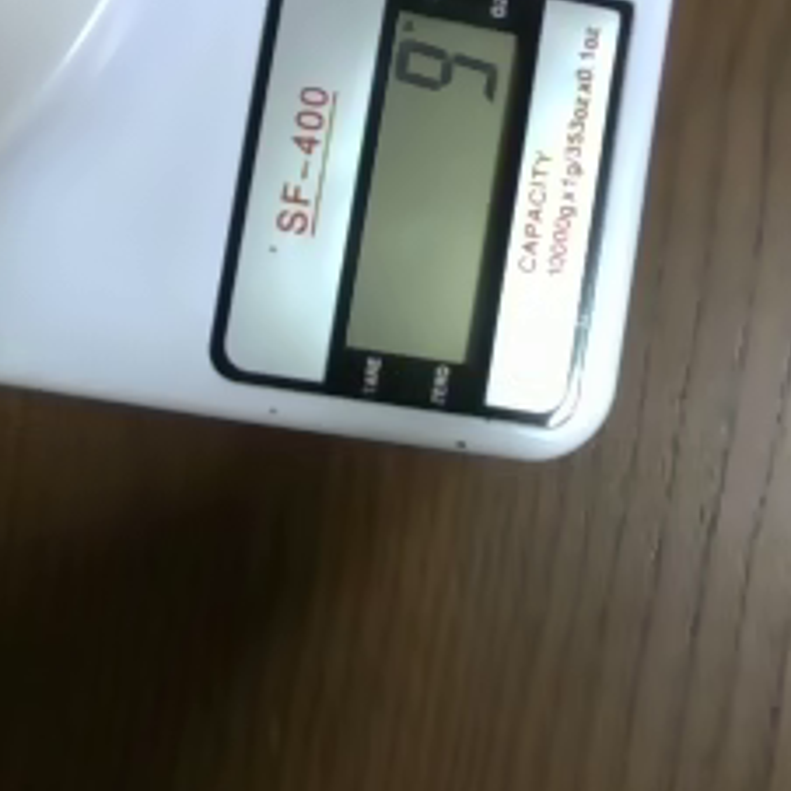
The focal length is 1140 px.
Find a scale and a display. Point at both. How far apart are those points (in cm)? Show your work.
Scale: pixel (5, 99), depth: about 15.8 cm
Display: pixel (442, 169), depth: about 17.4 cm
Offset across the image: about 6.1 cm
Depth offset = 17.4 - 15.8 = 1.6 cm
Straight-line distance = sqrt(offset across the image^2 + depth offset^2) = sqrt(6.1^2 + 1.6^2) = 6.3 cm
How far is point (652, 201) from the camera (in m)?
0.195
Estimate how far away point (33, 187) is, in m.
0.163
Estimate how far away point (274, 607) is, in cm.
18.6
